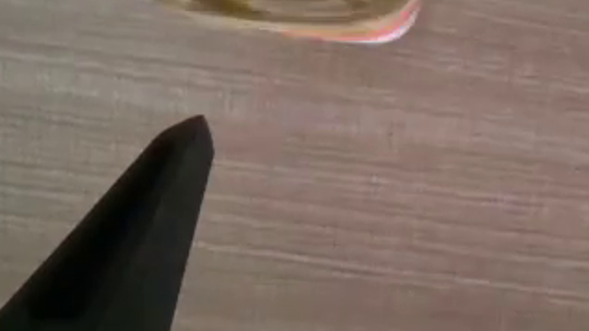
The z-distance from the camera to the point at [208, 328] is 25 cm.
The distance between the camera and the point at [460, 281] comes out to 23 cm.
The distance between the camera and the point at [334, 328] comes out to 24 cm.
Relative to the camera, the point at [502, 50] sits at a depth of 21 cm.
